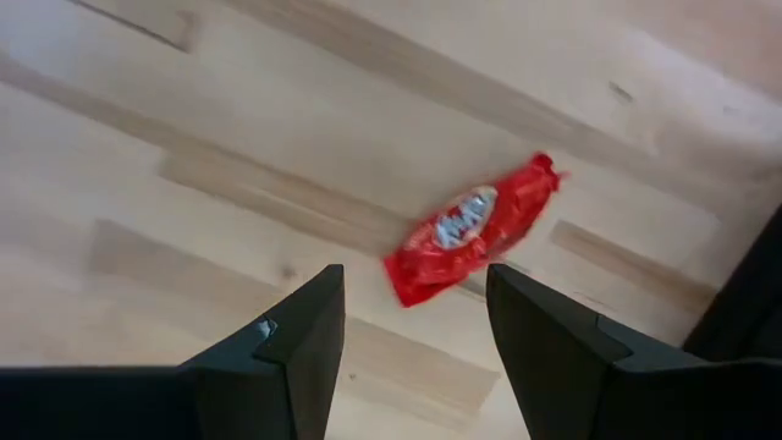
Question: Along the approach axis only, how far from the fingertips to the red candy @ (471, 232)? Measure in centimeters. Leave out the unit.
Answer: 6.4

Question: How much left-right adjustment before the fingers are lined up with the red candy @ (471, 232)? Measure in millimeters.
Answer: right by 25

